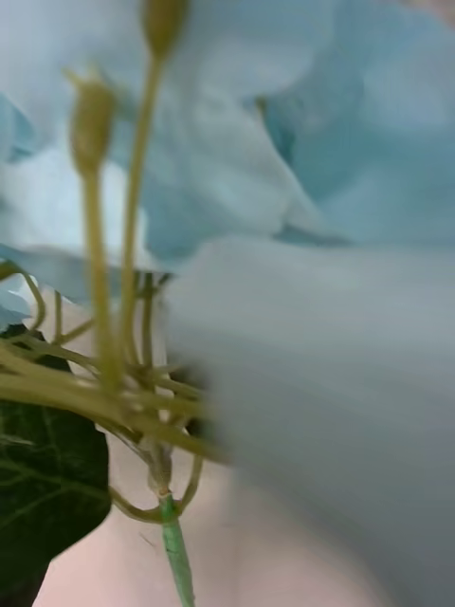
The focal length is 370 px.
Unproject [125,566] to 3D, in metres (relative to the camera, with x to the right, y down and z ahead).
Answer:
(-0.037, 0.098, 0.136)

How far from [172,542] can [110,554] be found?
2.7 cm

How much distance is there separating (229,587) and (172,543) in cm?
3.0

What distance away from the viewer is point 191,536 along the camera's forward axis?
13.1cm

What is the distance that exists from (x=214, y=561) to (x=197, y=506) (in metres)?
0.02

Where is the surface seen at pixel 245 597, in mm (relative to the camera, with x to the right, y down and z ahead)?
(7, 110, 137)

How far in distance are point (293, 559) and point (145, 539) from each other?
0.176 ft

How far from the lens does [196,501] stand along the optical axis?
128 millimetres

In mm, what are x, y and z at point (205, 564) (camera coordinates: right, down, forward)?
(-7, 95, 134)

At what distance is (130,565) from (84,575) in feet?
0.06

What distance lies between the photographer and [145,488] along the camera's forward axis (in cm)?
12.8

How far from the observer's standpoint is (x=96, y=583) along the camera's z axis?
0.14 m

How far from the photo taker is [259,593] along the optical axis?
13.6cm

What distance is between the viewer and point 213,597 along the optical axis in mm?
137

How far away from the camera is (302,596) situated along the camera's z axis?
0.444 ft

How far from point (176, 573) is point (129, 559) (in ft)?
0.06

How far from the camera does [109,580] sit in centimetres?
13.8

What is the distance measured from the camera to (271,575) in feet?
0.44
